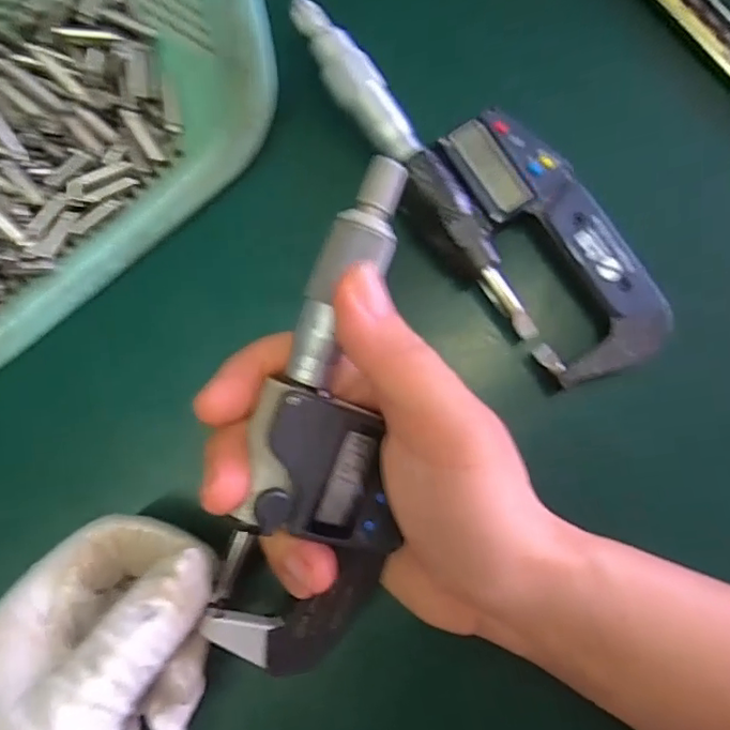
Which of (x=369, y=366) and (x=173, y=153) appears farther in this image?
(x=173, y=153)

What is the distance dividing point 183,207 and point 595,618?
0.208m

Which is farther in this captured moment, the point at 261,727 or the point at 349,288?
the point at 261,727

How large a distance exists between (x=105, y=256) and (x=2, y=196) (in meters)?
0.042

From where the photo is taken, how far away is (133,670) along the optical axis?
0.533 feet

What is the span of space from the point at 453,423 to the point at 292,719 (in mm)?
160

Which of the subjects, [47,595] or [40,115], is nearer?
[47,595]

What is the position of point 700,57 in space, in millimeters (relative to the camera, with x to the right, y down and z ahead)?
(132, -121, 272)

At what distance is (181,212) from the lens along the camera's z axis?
0.826ft

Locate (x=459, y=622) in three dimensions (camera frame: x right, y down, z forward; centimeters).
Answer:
(2.9, 8.1, 19.3)

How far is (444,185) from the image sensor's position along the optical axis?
0.794 feet

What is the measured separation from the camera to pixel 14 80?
23.0 centimetres

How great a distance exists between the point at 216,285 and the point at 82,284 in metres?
0.055

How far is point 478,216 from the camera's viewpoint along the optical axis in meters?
0.241

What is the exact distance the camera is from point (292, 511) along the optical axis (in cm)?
18.0

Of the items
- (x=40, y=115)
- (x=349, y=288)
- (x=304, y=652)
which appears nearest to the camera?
(x=349, y=288)

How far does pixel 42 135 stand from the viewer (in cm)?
23.8

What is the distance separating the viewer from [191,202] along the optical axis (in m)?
0.252

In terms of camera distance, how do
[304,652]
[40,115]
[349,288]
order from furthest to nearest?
[40,115] > [304,652] > [349,288]

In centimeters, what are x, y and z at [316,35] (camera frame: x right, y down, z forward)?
(-2.0, -12.4, 24.9)

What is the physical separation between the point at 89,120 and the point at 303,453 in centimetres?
15.9

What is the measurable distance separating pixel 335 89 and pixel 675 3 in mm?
139

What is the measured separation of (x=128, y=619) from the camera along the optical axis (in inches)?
6.60
